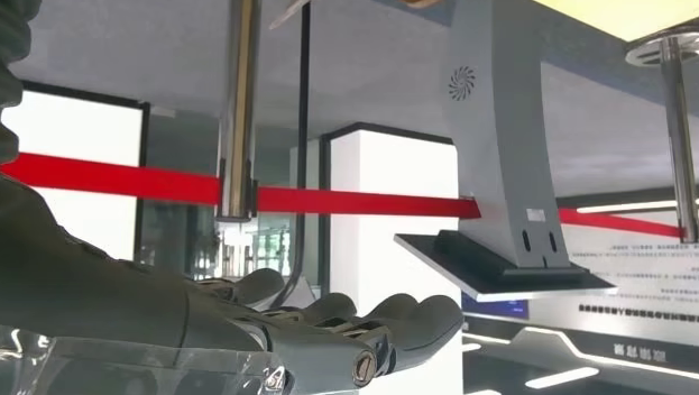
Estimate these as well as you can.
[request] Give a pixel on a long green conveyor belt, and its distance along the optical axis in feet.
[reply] I don't see a long green conveyor belt.
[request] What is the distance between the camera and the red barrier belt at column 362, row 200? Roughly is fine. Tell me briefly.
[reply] The red barrier belt at column 362, row 200 sits about 3 ft away.
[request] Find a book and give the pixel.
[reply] I don't see the book anywhere in the frame.
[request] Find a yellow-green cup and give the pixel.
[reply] I can't see the yellow-green cup here.
